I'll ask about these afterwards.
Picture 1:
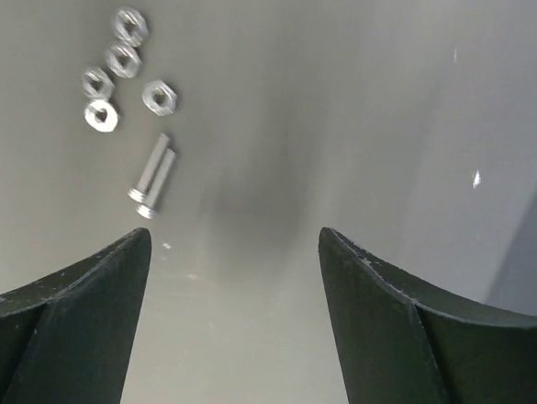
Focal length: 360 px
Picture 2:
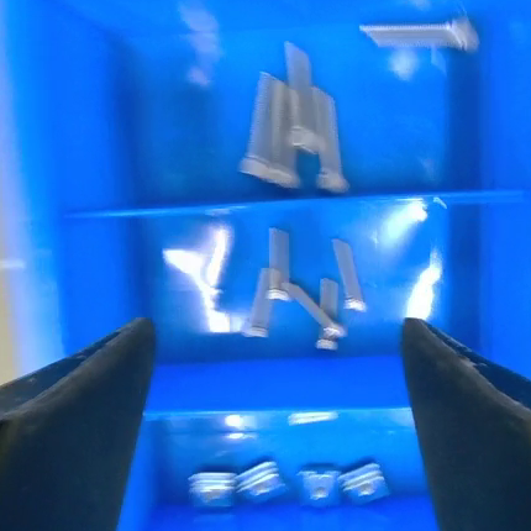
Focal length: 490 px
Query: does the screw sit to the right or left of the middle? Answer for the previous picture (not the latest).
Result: left
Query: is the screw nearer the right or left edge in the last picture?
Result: right
